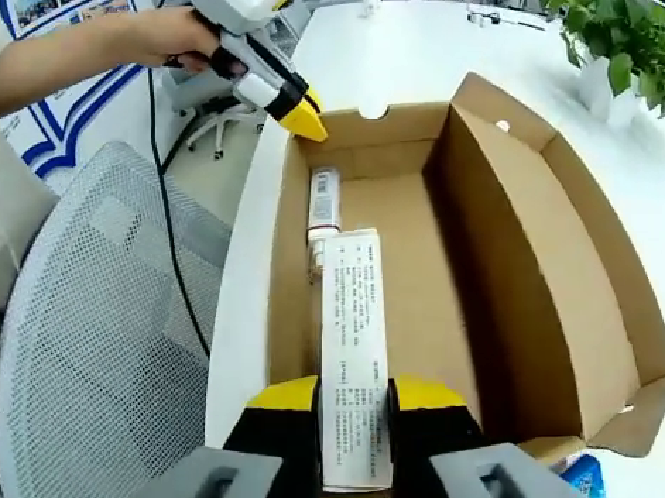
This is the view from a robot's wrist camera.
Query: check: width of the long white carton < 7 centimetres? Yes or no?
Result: Yes.
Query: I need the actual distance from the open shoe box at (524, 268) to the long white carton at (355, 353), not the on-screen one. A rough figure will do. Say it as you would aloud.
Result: Twelve centimetres.
